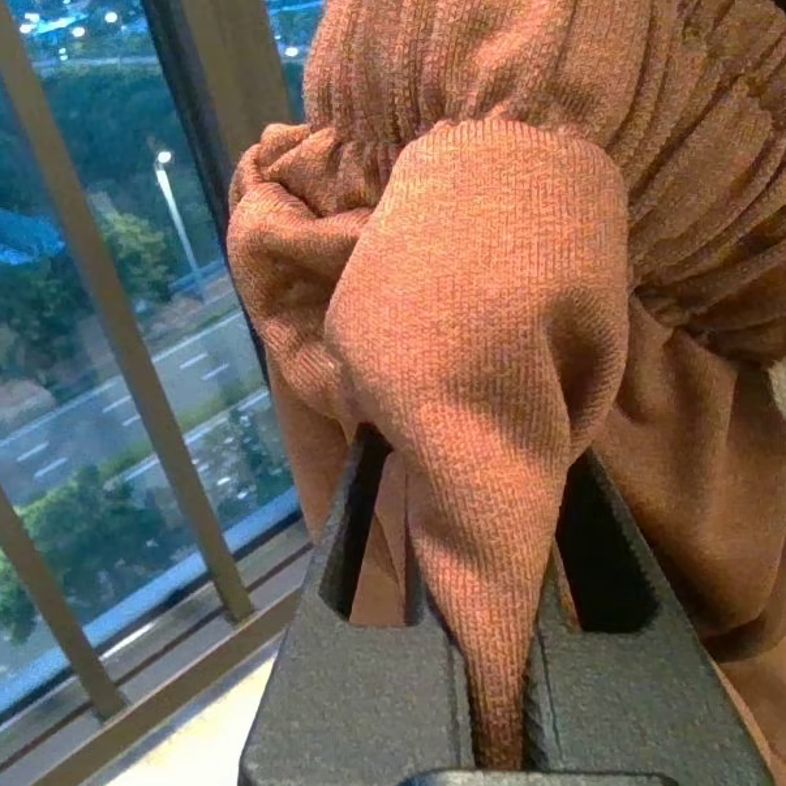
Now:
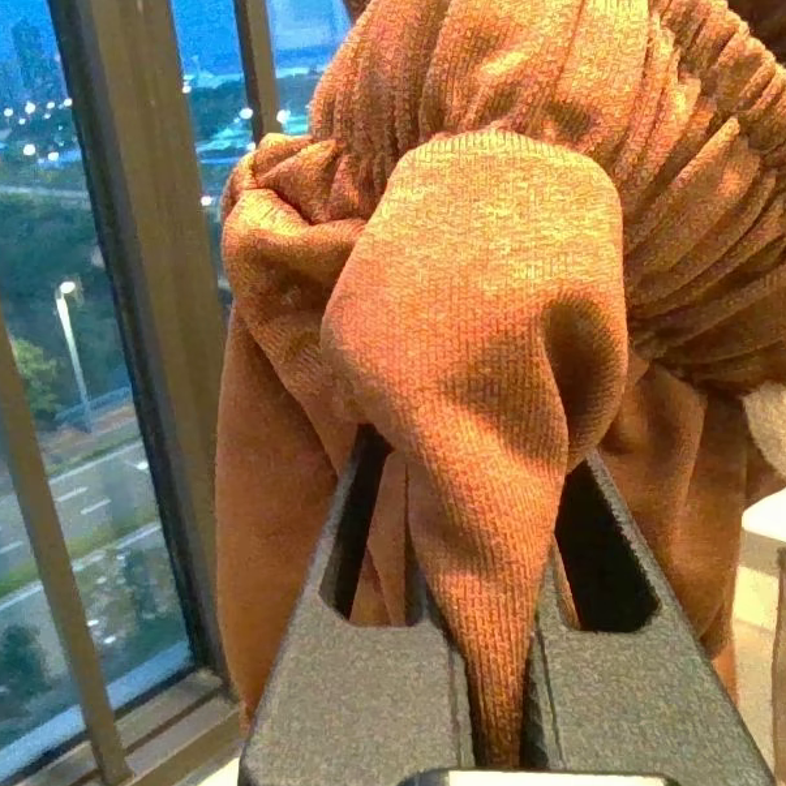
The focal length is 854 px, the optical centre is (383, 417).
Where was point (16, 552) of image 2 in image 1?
[149, 418]
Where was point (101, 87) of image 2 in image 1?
out of view
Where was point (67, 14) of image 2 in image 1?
out of view
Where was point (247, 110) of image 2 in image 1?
out of view
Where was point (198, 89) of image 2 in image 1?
out of view
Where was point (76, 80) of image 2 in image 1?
out of view
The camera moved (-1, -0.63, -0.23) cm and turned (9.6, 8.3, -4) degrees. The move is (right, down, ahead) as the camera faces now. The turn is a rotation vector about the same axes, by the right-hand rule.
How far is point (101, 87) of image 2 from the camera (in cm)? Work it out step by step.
Same point in image 1: out of view, so can't triangulate
Depth by eye ≈ 65.0 cm
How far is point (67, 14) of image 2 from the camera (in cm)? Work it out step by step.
Same point in image 1: out of view, so can't triangulate
Depth by eye ≈ 63.7 cm
